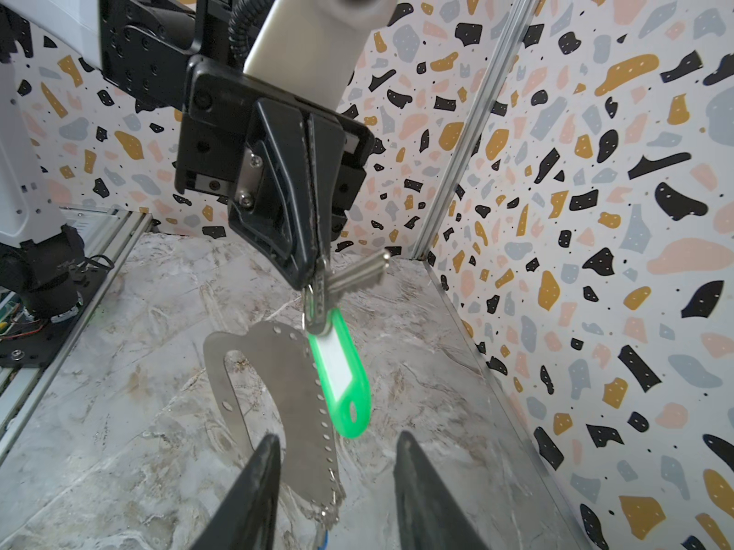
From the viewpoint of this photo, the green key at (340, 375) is 94 mm away.
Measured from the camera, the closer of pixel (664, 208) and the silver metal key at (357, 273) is the silver metal key at (357, 273).
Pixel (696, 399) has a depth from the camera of 392 mm.
